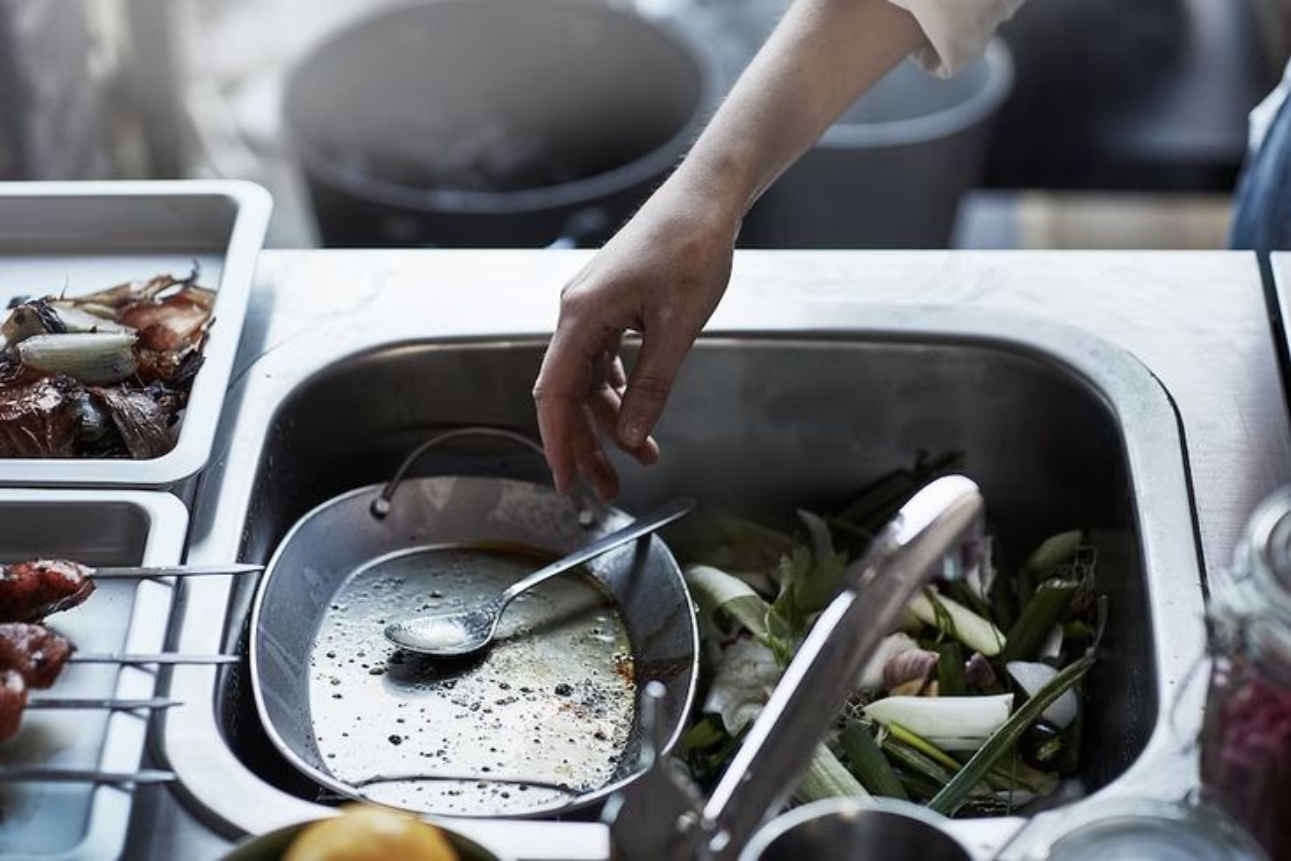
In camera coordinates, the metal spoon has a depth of 1.60 m.
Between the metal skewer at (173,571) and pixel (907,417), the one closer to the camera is the metal skewer at (173,571).
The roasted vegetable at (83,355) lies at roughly 1.63 m from the camera.
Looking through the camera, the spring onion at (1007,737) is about 1.52 m away.
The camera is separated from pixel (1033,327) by 1.69 m.
